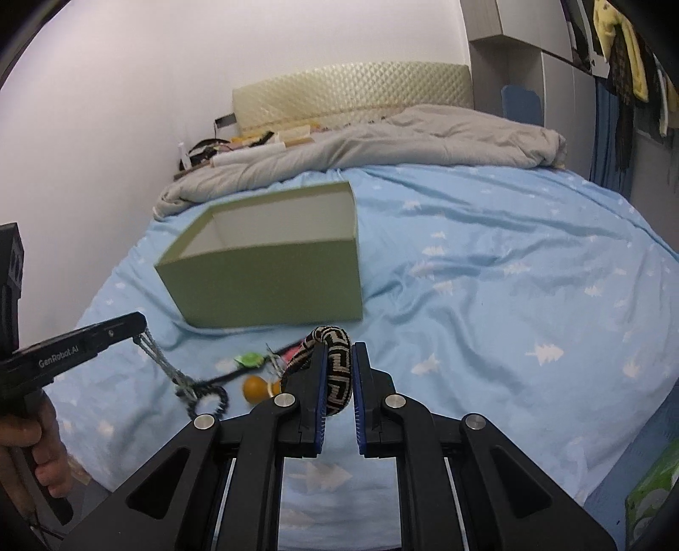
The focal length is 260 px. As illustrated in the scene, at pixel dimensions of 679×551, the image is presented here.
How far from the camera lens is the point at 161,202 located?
2.375 ft

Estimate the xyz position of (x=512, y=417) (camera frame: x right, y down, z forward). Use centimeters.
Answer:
(15.4, 11.8, 16.7)

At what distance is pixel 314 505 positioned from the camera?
0.149 meters

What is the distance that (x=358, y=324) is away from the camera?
0.292 m

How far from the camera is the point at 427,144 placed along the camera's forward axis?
0.701m

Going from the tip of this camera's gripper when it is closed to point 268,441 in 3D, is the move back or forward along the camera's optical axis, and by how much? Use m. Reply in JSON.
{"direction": "back", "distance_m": 0.070}

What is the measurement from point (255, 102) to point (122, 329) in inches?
74.47

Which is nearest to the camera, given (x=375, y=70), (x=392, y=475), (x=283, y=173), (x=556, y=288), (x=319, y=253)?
(x=392, y=475)

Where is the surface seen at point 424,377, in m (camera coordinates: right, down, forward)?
(0.082, 0.089, 0.224)

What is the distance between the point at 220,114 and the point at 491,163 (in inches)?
72.73

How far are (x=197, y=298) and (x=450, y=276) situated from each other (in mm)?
319

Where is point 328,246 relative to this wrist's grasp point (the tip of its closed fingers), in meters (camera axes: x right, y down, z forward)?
(-0.009, -0.070, 0.109)

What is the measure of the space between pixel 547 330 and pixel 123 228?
1597 millimetres

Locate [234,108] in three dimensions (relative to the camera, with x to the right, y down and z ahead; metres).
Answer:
(-0.739, -1.261, 1.468)

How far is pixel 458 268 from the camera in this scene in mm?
326

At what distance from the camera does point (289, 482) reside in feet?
0.539

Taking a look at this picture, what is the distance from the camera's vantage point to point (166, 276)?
0.263 metres

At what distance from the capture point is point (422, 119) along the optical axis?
1032 mm

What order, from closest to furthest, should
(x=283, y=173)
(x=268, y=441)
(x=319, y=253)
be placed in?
1. (x=268, y=441)
2. (x=319, y=253)
3. (x=283, y=173)

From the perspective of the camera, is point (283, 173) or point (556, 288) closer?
point (556, 288)

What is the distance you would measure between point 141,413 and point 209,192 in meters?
0.732

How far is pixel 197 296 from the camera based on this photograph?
0.281 m

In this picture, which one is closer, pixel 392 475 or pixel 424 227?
pixel 392 475

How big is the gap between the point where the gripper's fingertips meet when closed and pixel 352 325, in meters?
0.164

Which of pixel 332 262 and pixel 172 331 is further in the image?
pixel 172 331

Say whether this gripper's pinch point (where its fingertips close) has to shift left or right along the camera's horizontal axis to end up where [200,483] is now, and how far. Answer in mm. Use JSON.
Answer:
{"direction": "left", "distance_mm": 35}

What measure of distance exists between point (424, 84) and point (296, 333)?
1909 mm
